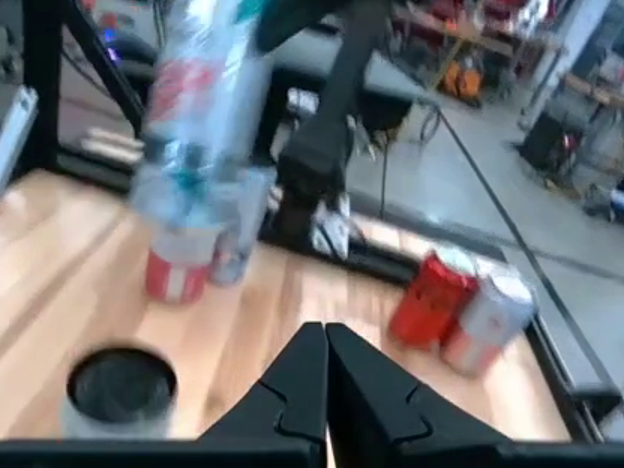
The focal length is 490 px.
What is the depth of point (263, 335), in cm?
53.2
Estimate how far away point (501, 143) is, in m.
5.141
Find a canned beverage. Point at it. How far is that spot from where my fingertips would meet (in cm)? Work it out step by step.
Where the fingertips would meet: pixel (327, 344), depth: about 10.9 cm
Canned beverage: pixel (498, 315), depth: about 52.2 cm
Forward = object depth - fingertip depth = 52.2 - 10.9 = 41.3 cm
Right of the fingertips: about 22.5 cm
Down from the fingertips: about 4.0 cm
Total distance = sqrt(forward^2 + right^2 + down^2) = sqrt(41.3^2 + 22.5^2 + 4.0^2) = 47.2 cm
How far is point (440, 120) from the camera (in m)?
5.006
